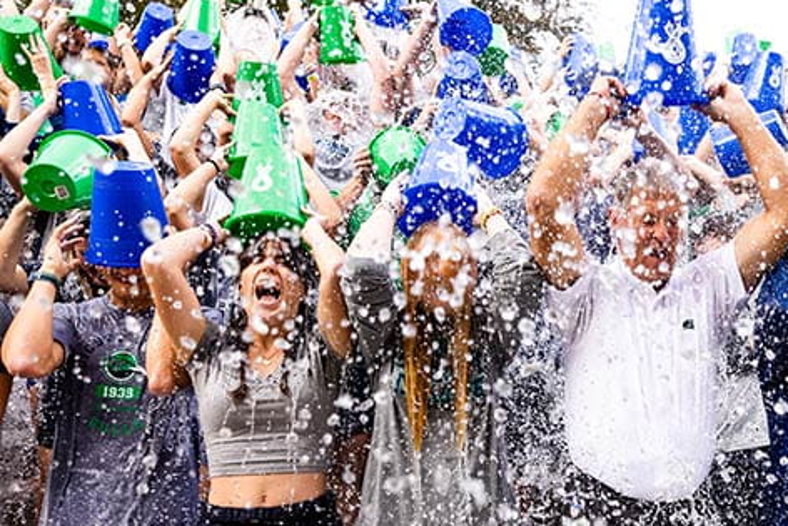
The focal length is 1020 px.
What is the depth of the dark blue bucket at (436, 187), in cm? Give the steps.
Opposite edges: (459, 145), (404, 236)
Actual size ~ 28.5 cm
Apparent size = sqrt((459 - 404)**2 + (236 - 145)**2) = 106 px
Distance = focal length * actual size / apparent size = 1020 * 28.5 / 106 = 274.2 cm
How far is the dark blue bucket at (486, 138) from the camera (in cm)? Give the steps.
Opposite edges: (443, 99), (520, 163)
Actual size ~ 30.9 cm
Apparent size = sqrt((520 - 443)**2 + (163 - 99)**2) = 100 px
Distance = focal length * actual size / apparent size = 1020 * 30.9 / 100 = 315.2 cm
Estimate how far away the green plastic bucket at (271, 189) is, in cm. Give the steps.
Opposite edges: (252, 155), (251, 237)
Actual size ~ 23.8 cm
Apparent size = sqrt((252 - 251)**2 + (237 - 155)**2) = 82 px
Distance = focal length * actual size / apparent size = 1020 * 23.8 / 82 = 296.0 cm
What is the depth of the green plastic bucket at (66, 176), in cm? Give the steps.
Opposite edges: (81, 131), (46, 211)
Actual size ~ 29.2 cm
Apparent size = sqrt((81 - 46)**2 + (211 - 131)**2) = 87 px
Distance = focal length * actual size / apparent size = 1020 * 29.2 / 87 = 342.3 cm
